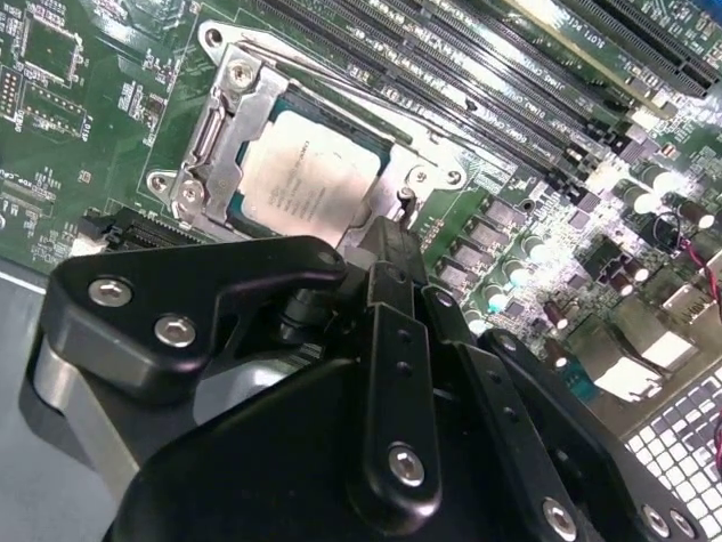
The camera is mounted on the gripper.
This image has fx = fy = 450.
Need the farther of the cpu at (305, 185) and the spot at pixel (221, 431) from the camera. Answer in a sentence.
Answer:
Between the cpu at (305, 185) and the spot at pixel (221, 431), the more distant from the lens is the cpu at (305, 185).
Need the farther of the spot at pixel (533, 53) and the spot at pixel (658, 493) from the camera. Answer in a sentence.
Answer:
Between the spot at pixel (533, 53) and the spot at pixel (658, 493), the more distant from the lens is the spot at pixel (533, 53).
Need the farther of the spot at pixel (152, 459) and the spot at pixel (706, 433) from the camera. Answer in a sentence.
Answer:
Between the spot at pixel (152, 459) and the spot at pixel (706, 433), the more distant from the lens is the spot at pixel (706, 433).
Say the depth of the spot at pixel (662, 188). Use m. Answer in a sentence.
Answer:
Measured from the camera, the spot at pixel (662, 188) is 0.164 m away.
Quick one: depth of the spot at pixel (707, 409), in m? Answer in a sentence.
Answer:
Measured from the camera, the spot at pixel (707, 409) is 0.167 m away.
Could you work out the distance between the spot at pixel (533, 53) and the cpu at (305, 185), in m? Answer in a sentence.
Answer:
The actual distance between the spot at pixel (533, 53) and the cpu at (305, 185) is close to 0.088 m.
